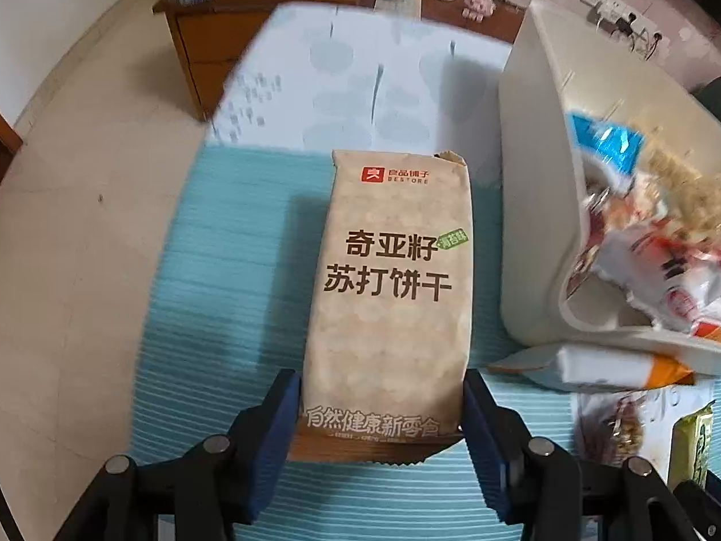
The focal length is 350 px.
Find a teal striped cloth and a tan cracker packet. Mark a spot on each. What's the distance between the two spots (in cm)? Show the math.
Teal striped cloth: pixel (231, 295), depth ~ 16.9 cm
Tan cracker packet: pixel (390, 318), depth ~ 11.7 cm
Difference across the image ~ 7.8 cm
Depth difference = 16.9 - 11.7 = 5.2 cm
Distance = sqrt(difference across the image**2 + depth difference**2) = sqrt(7.8**2 + 5.2**2) = 9.4 cm
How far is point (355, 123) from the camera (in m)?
0.209
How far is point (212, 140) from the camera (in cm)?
19.2
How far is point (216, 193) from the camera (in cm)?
18.3
